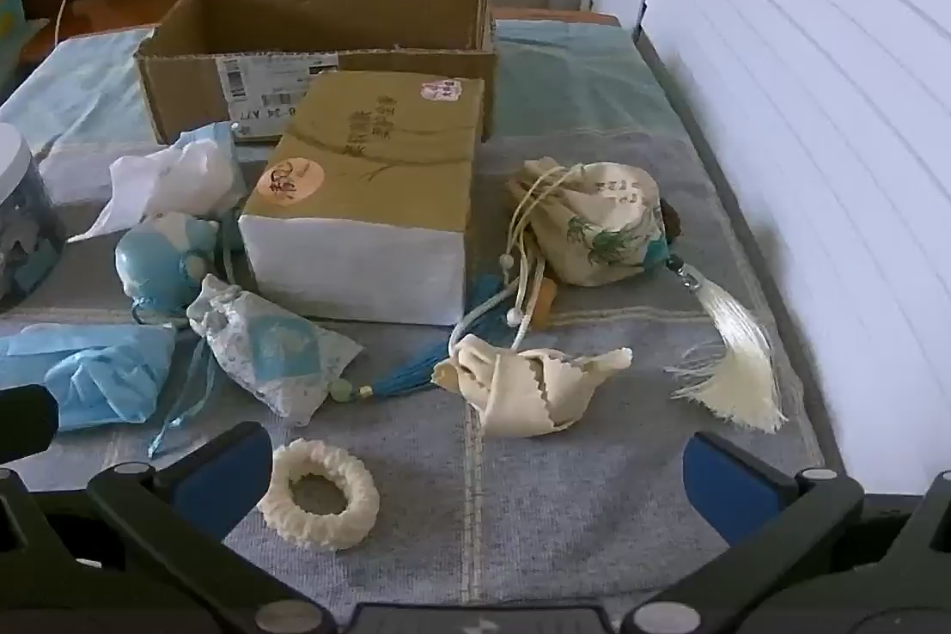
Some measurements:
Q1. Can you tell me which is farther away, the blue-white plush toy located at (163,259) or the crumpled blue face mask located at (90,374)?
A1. the blue-white plush toy

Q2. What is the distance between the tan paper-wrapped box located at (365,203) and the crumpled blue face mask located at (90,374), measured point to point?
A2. ~0.136 m

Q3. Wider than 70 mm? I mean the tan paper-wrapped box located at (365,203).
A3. yes

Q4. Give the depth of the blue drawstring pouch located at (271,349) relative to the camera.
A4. ~0.250 m

